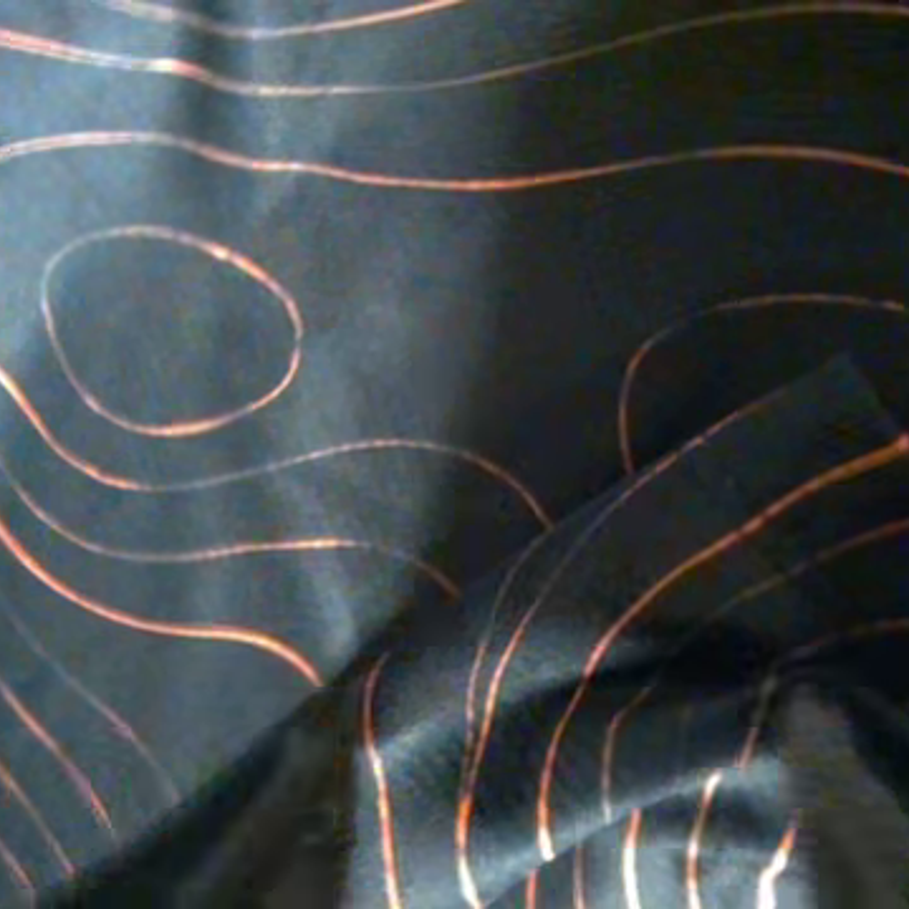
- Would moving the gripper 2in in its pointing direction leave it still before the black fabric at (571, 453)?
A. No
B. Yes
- A
